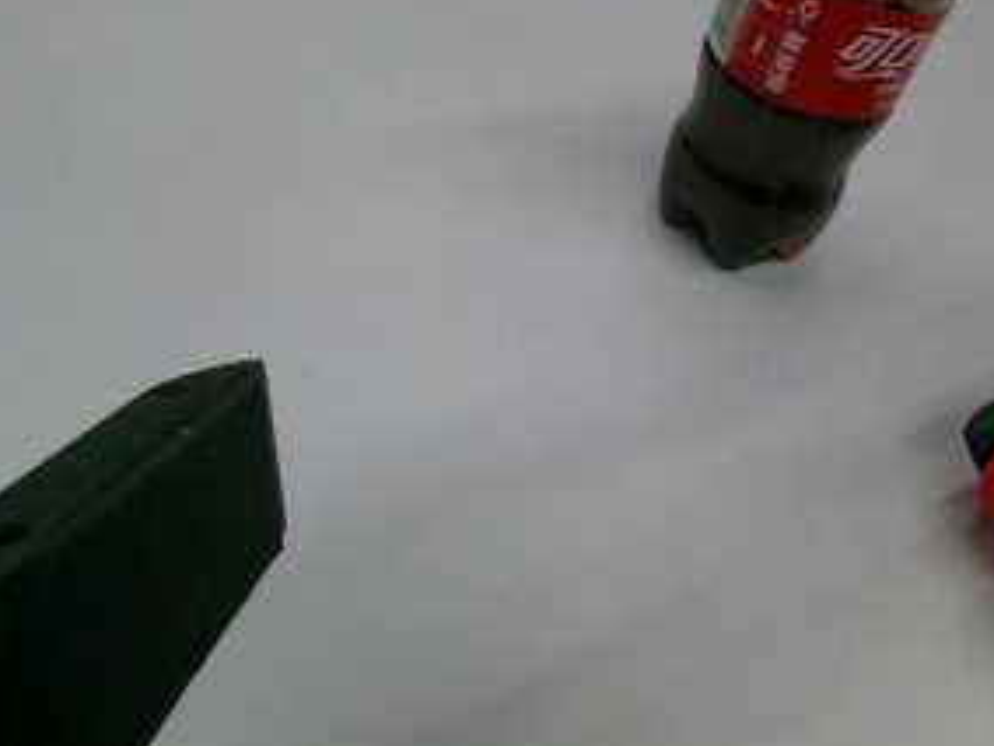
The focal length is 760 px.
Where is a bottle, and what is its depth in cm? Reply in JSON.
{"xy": [824, 26], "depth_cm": 19.7}
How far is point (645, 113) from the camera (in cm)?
31.7
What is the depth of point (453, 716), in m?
0.161
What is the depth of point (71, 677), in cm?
6.1
